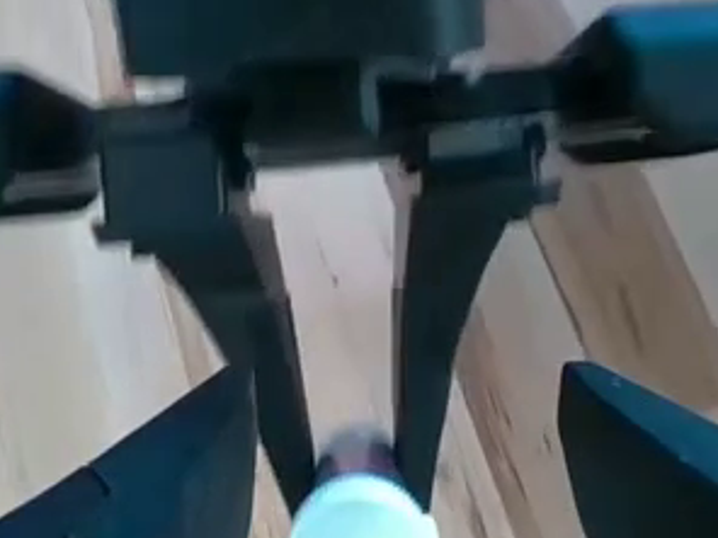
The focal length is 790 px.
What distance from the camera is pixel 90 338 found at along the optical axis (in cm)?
31.6

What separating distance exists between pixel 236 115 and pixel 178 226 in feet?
0.08

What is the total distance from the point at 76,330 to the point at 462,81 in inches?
8.92

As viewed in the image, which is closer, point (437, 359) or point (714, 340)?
point (437, 359)

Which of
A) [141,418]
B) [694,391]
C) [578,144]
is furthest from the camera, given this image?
[141,418]

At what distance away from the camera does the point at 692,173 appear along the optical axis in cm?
27.5

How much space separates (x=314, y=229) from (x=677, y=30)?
7.18 inches

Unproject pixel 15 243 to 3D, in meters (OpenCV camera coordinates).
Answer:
(-0.147, -0.011, 0.333)

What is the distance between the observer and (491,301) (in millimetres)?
283

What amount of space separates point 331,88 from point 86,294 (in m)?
0.22

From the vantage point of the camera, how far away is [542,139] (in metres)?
0.15

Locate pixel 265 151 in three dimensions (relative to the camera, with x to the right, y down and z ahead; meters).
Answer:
(-0.018, -0.023, 0.152)

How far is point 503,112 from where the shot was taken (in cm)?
14.9

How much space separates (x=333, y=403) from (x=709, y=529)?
222 millimetres

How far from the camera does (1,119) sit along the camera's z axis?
128 mm

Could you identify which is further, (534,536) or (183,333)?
(183,333)

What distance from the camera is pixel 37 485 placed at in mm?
310

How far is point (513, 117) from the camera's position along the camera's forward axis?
0.492 feet

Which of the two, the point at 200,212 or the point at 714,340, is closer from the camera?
the point at 200,212

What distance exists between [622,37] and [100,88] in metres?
0.26

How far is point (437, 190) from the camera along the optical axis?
0.15 metres

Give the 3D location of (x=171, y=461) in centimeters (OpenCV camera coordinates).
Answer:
(-1.8, 1.8, 7.4)

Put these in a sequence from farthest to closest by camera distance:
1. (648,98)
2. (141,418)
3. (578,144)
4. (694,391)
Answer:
(141,418)
(694,391)
(578,144)
(648,98)
